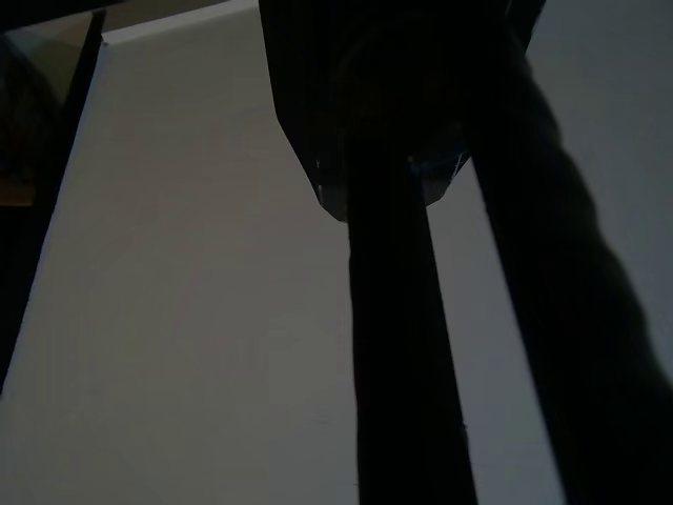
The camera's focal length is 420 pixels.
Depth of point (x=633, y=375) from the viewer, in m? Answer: 0.052
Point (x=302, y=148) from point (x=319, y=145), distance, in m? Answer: 0.006
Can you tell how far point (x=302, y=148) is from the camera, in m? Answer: 0.075
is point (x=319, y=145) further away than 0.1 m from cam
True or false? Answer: False
